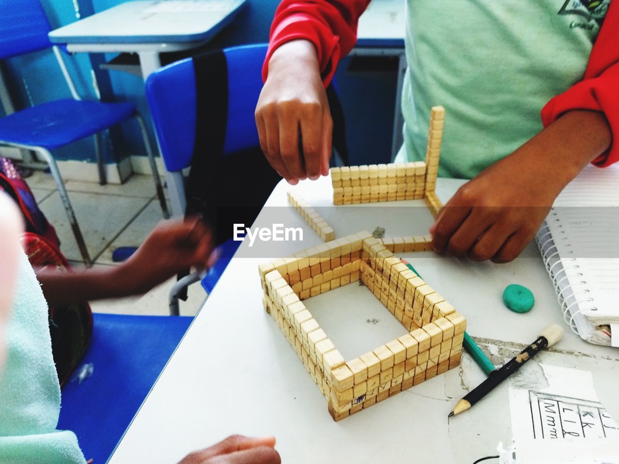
- Give the 3D distance separating the pencil located at (508, 368) and the green pencil located at (467, 342).
- The direct distance between the pencil located at (508, 368) and the green pencil located at (467, 342) works out to 37 mm.
- In terms of depth, which comes first from the camera: the wooden block tower located at (393, 176) or the pencil located at (508, 368)?
- In this photo, of the wooden block tower located at (393, 176) and the pencil located at (508, 368), the one closer to the camera is the pencil.
- Range to the green pencil located at (467, 342)?
- Measured from the camera, the green pencil located at (467, 342) is 476 mm away.
- The surface at (250, 357) is how far from the camera?
- The range from the camera to the surface at (250, 357) is 476 mm.
